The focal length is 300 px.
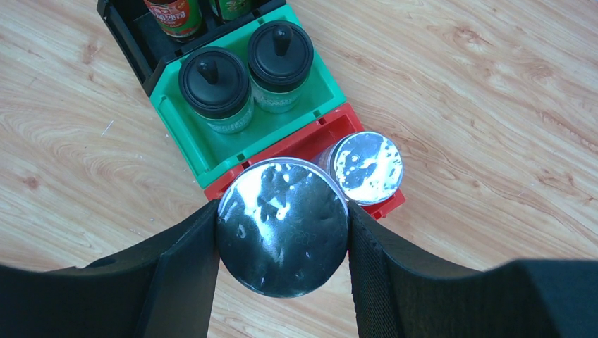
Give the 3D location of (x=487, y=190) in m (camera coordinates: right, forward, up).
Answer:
(0.258, 0.406, -0.032)

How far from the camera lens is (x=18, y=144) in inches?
13.86

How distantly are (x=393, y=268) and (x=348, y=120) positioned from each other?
25.9 cm

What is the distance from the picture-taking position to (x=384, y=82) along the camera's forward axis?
403 mm

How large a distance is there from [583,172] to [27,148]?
724 millimetres

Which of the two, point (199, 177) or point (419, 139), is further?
point (419, 139)

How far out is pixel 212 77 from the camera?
0.25 m

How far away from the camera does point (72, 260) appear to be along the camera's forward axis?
1.143 ft

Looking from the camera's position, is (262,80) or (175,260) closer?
(175,260)

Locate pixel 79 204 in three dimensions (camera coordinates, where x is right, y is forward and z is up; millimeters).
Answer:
(-255, 354, -44)

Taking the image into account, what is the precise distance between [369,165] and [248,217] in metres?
0.14

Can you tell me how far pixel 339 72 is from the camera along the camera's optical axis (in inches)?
15.65

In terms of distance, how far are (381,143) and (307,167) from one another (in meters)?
0.13

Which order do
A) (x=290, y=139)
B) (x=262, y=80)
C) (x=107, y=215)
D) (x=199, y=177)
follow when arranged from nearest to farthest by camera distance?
(x=262, y=80) → (x=290, y=139) → (x=199, y=177) → (x=107, y=215)

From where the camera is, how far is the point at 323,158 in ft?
0.90

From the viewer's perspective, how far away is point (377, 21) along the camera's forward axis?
40.8 centimetres

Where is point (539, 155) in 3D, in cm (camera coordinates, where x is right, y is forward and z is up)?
(33.8, 41.7, 1.5)

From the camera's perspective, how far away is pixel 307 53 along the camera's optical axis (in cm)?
27.9

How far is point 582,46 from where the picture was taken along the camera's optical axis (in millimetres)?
436

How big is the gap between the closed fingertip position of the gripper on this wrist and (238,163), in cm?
15.8

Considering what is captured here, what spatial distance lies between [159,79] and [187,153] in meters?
0.08

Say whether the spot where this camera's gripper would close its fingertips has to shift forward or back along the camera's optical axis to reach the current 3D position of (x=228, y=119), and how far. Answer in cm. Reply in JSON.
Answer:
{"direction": "forward", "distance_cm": 15.0}

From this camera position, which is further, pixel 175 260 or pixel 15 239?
pixel 15 239

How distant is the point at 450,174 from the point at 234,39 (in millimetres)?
317

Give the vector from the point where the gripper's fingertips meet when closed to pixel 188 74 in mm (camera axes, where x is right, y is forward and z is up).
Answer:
(-89, 117, 101)

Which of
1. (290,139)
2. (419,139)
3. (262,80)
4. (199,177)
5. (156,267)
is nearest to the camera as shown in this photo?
(156,267)

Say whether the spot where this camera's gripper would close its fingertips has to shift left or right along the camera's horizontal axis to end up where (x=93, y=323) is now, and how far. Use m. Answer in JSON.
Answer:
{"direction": "left", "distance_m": 0.033}
